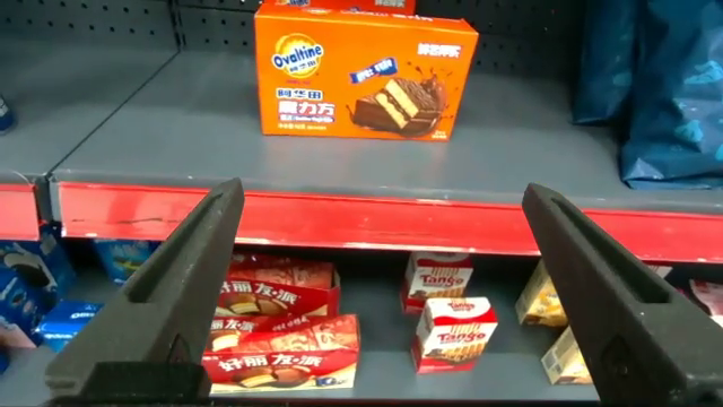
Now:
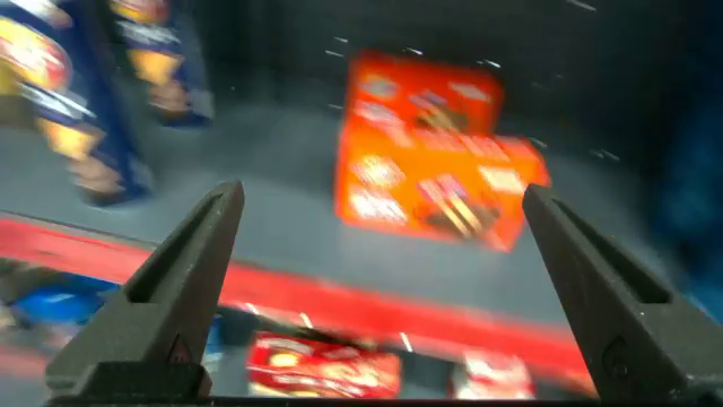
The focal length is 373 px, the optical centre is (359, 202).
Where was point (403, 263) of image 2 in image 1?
[341, 162]
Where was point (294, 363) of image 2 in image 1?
[237, 342]
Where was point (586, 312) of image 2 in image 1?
on the gripper
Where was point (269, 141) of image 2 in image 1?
[170, 78]
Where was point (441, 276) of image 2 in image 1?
[384, 168]
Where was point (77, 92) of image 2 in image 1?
out of view
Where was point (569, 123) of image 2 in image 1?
[487, 39]
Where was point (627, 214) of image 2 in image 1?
[555, 109]
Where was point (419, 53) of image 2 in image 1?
out of view
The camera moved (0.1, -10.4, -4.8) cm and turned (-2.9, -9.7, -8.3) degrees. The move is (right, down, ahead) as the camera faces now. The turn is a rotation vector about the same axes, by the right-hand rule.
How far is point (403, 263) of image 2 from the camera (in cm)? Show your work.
Match in image 1: (341, 162)
Lens distortion: small
With the camera's turn undone = (341, 162) rotated by (2.9, 9.7, 8.3) degrees = (412, 145)
Shift in y = 145 - 263 = -118 px
Pixels from centre = 145 - 202 = -57 px
Depth = (focal length × move down - pixels from centre × move ahead) / shift = (373 × (-10.4) - (-57) × (-4.8)) / (-118) = (-3879.2 - 273.6) / (-118) = -4152.8 / (-118) = 35.2 cm
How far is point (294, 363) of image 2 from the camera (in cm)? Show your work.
Match in image 1: (237, 342)
Lens distortion: small
With the camera's turn undone = (237, 342) rotated by (2.9, 9.7, 8.3) degrees = (289, 302)
Shift in y = 302 - 363 = -61 px
Pixels from centre = 302 - 202 = 100 px
Depth = (focal length × move down - pixels from centre × move ahead) / shift = (373 × (-10.4) - 100 × (-4.8)) / (-61) = (-3879.2 - (-480)) / (-61) = -3399.2 / (-61) = 55.7 cm
